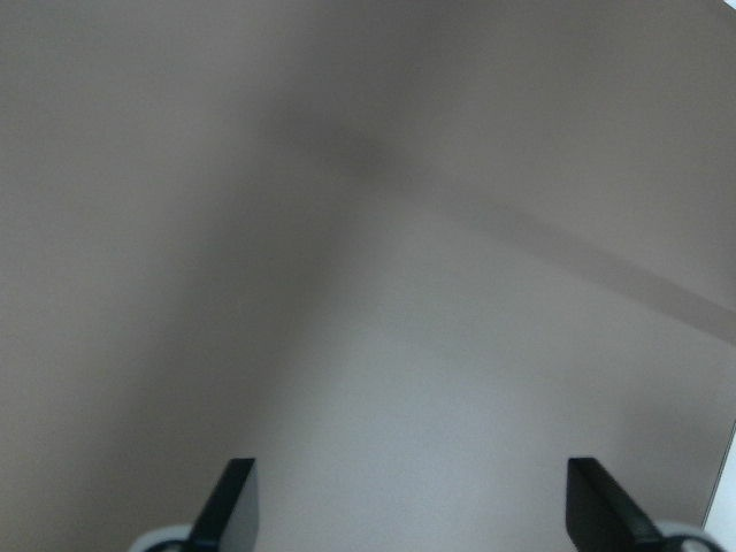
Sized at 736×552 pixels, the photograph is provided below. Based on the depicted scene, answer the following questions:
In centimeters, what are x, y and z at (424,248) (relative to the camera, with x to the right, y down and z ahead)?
(4.7, -2.1, 45.2)

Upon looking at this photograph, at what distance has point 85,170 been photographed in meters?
0.399

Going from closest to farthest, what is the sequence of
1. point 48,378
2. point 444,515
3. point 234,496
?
point 234,496, point 48,378, point 444,515

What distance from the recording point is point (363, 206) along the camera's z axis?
0.442m

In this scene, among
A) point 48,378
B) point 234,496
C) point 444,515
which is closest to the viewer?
point 234,496

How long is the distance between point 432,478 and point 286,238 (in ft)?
0.759

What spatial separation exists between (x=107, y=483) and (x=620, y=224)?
0.479m

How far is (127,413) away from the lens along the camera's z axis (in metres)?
0.390

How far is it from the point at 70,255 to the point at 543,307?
1.263ft

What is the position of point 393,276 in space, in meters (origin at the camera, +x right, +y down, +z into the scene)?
(0.020, 0.002, 0.445)

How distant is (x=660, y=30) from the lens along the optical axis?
0.520 metres

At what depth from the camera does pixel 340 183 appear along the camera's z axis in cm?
43.9

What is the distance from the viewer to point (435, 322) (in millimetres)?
450

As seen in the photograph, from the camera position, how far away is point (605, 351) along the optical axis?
1.584 feet

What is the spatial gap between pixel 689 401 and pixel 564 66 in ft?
1.102

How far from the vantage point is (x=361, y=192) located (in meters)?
0.442

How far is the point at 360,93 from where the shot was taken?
446mm

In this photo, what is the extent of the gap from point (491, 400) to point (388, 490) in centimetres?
11.5

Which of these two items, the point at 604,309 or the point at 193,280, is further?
the point at 604,309

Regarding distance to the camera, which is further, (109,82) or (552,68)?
(552,68)

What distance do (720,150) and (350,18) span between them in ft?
1.253

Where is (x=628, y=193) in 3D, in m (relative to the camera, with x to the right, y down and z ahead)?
(0.243, -0.075, 0.498)

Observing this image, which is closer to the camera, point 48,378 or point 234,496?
point 234,496
